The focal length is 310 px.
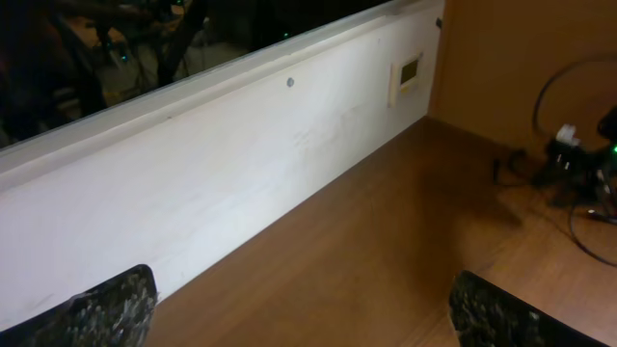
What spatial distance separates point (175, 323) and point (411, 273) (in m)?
0.48

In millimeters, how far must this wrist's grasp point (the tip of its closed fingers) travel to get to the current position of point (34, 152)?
484

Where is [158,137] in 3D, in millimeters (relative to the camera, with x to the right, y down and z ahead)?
(-236, -57, 488)

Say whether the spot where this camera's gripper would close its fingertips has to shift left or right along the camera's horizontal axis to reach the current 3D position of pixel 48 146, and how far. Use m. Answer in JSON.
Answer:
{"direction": "left", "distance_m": 0.351}

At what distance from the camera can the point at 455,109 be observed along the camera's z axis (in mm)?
1019

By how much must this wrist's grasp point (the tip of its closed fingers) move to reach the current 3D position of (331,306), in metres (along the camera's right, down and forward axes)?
(0.044, 0.226, 0.514)

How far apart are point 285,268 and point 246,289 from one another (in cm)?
9.3

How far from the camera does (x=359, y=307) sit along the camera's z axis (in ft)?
1.98

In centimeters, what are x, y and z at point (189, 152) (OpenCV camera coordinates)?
(-20.5, -3.6, 53.5)

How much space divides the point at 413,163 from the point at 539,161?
1.150 ft

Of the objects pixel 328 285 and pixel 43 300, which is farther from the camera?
pixel 328 285

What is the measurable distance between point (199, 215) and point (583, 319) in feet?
2.40

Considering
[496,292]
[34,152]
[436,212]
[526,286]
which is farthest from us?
[436,212]

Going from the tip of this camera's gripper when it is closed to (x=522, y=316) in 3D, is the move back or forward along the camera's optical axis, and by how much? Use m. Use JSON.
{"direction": "back", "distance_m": 0.027}

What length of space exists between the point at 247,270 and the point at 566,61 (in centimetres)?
89.3

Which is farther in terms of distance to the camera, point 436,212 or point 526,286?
point 436,212

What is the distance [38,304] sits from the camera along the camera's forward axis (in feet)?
1.56

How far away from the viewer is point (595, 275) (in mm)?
614

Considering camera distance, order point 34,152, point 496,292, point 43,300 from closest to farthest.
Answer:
point 496,292 < point 34,152 < point 43,300

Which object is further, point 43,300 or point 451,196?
point 451,196

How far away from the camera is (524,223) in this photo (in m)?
0.72

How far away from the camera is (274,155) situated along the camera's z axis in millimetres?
678

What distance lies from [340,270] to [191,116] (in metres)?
0.43

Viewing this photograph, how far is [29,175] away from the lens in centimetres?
40.0

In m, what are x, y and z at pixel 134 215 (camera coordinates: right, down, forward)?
(-0.291, 0.069, 0.518)

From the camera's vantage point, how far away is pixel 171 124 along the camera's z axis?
0.49m

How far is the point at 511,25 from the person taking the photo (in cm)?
78.9
